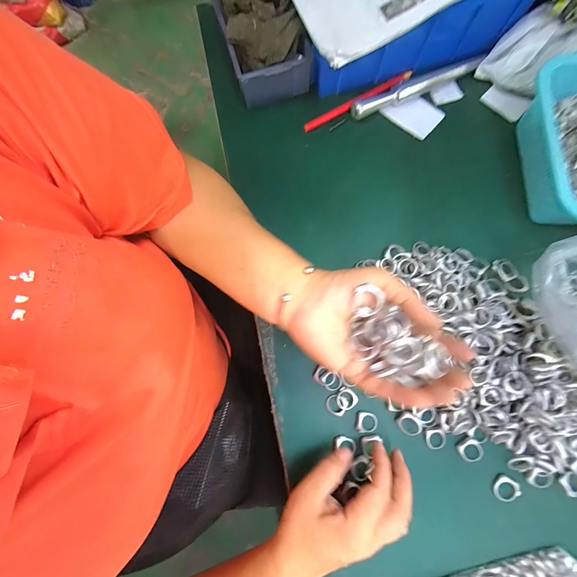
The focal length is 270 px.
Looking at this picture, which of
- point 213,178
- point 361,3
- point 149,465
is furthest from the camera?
point 361,3

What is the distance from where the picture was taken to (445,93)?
36.6cm

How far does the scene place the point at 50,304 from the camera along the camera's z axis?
14.0 centimetres

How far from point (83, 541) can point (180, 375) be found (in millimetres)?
110

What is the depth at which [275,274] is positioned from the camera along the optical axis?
0.22 m

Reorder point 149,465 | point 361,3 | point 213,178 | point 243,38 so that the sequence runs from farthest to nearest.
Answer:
point 243,38
point 361,3
point 213,178
point 149,465

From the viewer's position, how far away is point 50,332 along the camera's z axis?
0.473ft

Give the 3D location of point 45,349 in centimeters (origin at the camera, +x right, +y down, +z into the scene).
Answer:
(-12.9, 3.2, 14.5)

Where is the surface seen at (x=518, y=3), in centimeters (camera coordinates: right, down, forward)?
(26.8, -33.2, 31.6)

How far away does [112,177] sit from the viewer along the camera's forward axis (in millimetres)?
179

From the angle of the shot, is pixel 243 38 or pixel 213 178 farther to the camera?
pixel 243 38

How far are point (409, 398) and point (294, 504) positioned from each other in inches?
5.80

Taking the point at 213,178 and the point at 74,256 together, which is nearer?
the point at 74,256

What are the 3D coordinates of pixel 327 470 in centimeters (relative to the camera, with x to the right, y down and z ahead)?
(3.6, 16.6, 24.9)

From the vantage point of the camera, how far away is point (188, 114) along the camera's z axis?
51.49 inches

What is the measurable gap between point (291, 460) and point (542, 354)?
279 millimetres

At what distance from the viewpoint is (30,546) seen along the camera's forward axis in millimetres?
144

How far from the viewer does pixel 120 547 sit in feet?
0.62

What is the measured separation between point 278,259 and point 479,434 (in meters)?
0.29

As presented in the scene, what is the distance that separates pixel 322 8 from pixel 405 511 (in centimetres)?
50.0

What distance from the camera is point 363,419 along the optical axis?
0.973 ft

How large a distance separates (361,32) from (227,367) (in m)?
0.44

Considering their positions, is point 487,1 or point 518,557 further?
point 487,1
